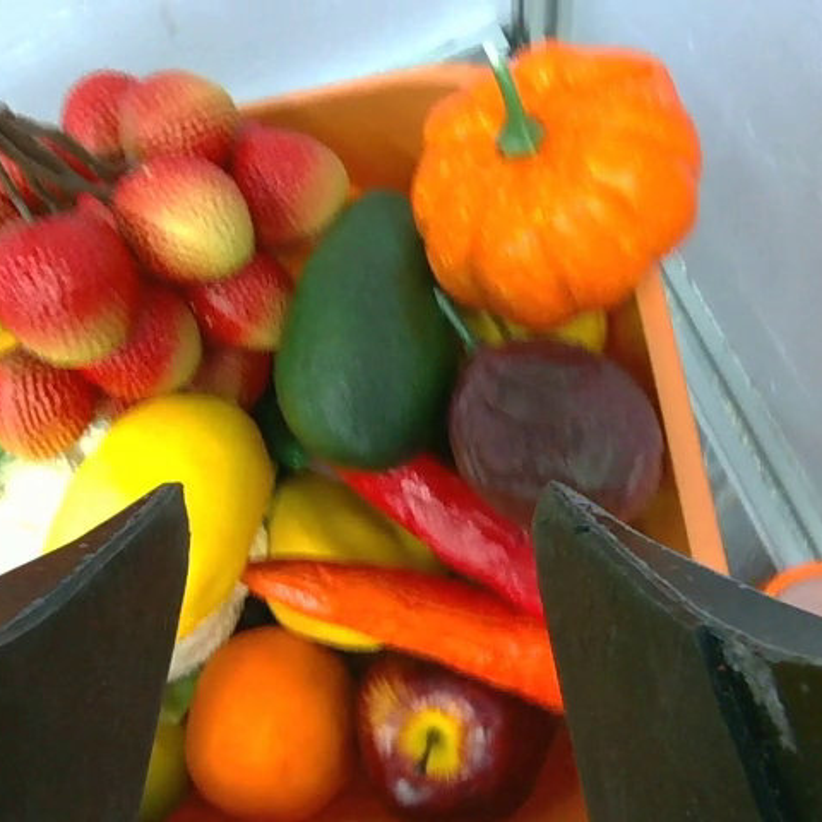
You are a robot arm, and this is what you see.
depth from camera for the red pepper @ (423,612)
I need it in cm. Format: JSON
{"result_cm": 24.3}
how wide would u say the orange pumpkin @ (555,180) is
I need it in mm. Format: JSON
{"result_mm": 74}
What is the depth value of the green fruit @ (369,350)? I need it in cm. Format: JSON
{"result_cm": 21.2}
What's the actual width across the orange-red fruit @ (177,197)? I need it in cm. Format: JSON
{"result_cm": 3.4}
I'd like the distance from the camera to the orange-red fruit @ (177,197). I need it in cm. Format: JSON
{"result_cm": 20.0}
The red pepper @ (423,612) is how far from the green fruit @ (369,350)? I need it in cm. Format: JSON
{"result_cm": 9.1}
